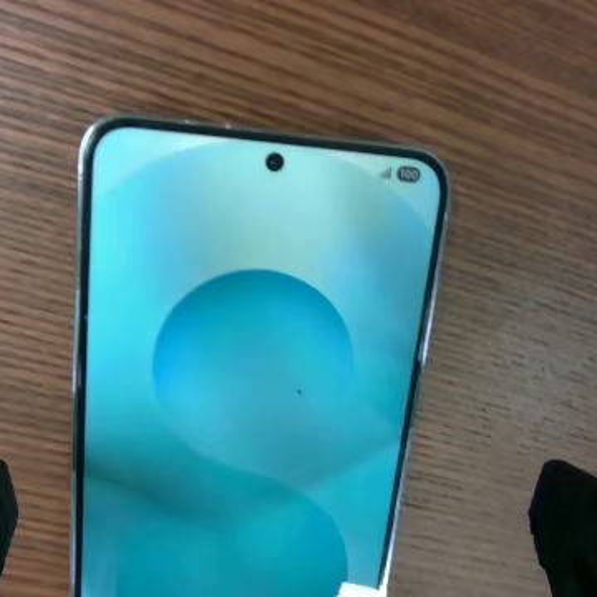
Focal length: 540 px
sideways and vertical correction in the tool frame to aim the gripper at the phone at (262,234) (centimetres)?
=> 0.2 to the left, 3.7 up
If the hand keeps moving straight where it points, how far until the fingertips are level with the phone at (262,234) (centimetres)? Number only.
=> 3.1
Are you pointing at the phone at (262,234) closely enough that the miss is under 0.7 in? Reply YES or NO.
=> NO
